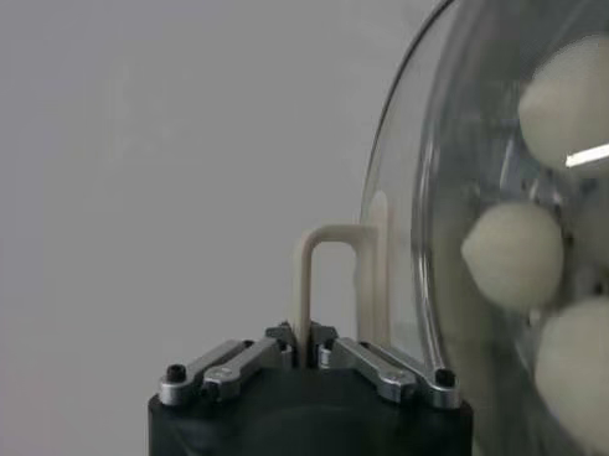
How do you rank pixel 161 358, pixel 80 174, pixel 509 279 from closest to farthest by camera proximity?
pixel 509 279 → pixel 161 358 → pixel 80 174

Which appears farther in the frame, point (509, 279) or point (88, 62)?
point (88, 62)

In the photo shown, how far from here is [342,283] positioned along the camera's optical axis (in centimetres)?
55.3

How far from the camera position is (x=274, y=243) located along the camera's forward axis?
0.556 metres

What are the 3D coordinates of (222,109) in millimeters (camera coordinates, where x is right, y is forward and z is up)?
(-120, 588, 172)

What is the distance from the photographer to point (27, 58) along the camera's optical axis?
23.48 inches

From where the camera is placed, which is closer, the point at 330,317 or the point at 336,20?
the point at 330,317

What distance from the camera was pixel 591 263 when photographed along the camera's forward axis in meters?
0.255

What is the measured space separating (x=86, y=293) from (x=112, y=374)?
116 mm

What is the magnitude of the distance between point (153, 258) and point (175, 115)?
209 millimetres

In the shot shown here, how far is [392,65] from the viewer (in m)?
0.595

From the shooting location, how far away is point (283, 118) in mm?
586

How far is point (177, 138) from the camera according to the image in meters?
0.581

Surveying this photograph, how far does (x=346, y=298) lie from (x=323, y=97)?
285 millimetres

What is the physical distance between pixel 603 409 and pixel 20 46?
2.592ft

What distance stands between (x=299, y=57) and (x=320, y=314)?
0.369 meters

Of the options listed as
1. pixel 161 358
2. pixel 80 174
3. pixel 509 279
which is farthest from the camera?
pixel 80 174

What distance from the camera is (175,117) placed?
58.6 cm

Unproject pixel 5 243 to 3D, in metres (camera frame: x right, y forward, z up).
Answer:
(-0.429, 0.558, -0.022)

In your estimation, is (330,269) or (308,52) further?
(308,52)

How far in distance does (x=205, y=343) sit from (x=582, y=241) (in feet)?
1.423

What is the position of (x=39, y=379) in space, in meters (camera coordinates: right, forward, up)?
(-0.366, 0.537, -0.209)

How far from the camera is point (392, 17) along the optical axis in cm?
60.6
